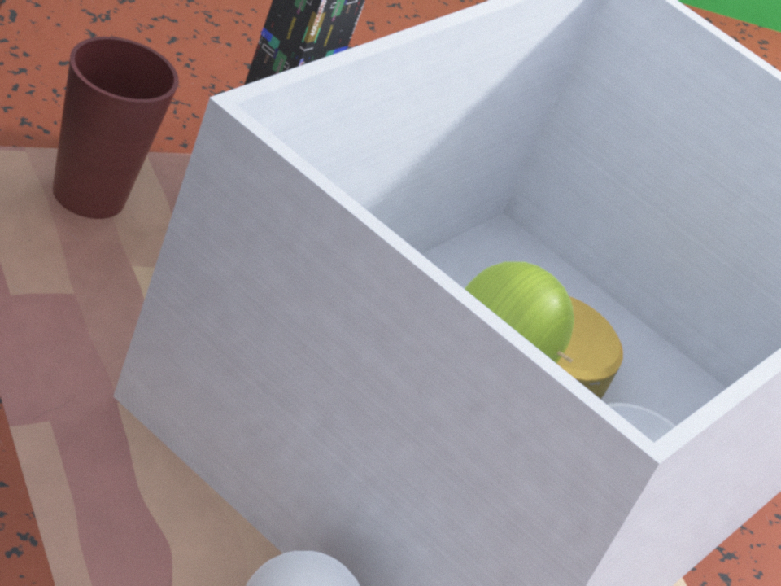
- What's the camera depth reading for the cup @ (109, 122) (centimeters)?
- 111.0 centimeters.
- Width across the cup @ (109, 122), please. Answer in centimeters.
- 6.0 centimeters.
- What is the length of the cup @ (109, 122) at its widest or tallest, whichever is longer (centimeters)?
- 11.8 centimeters.
